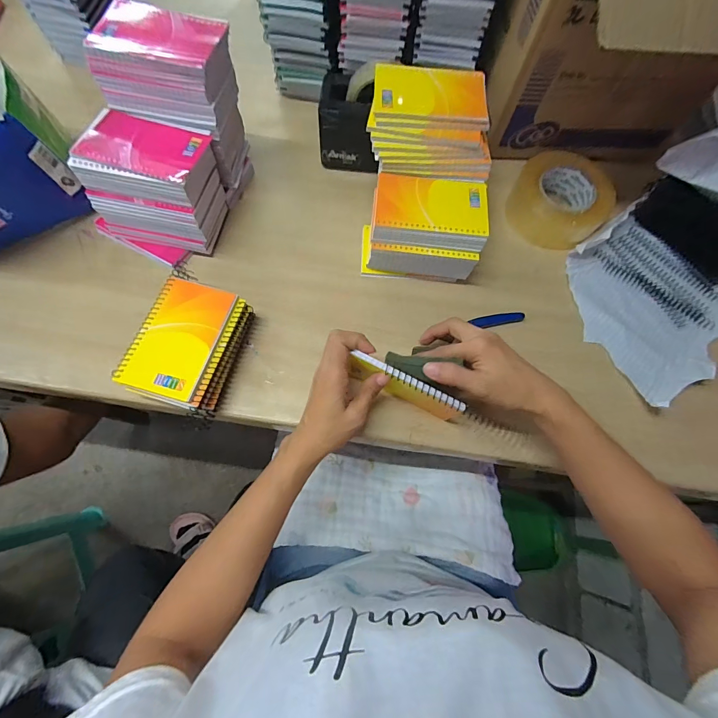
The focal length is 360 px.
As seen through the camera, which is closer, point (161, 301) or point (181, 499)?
point (161, 301)

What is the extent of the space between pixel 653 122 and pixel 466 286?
1.257 ft

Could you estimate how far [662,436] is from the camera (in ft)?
1.447

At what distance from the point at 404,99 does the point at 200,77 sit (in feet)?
0.738

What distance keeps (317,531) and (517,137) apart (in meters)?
0.646

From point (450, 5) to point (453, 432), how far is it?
20.99 inches

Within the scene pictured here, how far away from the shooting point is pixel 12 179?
1.361 feet

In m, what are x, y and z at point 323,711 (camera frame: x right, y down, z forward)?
(-0.017, 0.168, 0.173)

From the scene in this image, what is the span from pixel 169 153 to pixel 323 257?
0.690ft

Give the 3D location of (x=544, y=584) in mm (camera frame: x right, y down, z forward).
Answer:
(648, 789, 1262)

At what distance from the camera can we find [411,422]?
418mm

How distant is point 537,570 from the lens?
4.181ft

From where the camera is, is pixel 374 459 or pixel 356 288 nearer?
pixel 356 288

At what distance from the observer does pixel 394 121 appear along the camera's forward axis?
1.371ft

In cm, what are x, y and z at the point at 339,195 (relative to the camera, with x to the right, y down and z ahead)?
(-2.9, -24.3, 53.9)

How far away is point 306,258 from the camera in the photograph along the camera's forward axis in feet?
1.633

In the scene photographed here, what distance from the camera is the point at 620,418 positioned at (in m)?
0.449

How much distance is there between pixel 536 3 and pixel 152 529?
157.7 centimetres

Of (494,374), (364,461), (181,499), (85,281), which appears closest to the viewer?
(494,374)

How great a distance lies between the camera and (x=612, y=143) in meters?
0.583

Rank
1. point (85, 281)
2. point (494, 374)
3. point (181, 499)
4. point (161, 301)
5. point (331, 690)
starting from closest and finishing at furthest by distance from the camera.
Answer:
point (331, 690) < point (494, 374) < point (161, 301) < point (85, 281) < point (181, 499)

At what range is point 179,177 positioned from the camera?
0.397 m

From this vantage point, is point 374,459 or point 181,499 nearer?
point 374,459
